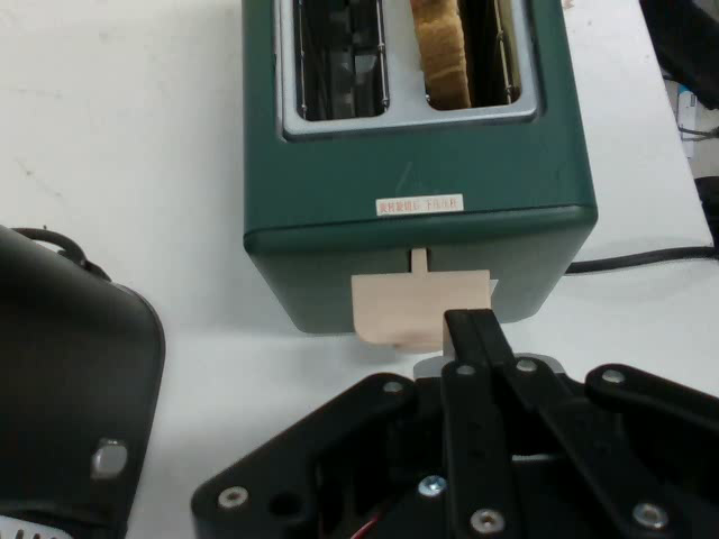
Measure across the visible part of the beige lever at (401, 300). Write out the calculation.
Real size ≈ 4.9 cm
Edges: (352, 300), (490, 300)
Apparent size = 490 − 352 = 138 px
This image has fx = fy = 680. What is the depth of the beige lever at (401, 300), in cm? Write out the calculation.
Depth = focal length × real size ÷ apparent size = 680 × 4.9 ÷ 138 = 24.1 cm
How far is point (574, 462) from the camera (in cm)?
10.7
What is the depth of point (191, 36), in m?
0.459
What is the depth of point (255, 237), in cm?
24.1
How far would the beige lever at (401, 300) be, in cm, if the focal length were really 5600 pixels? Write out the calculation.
Depth = focal length × real size ÷ apparent size = 5600 × 4.9 ÷ 138 = 198.8 cm
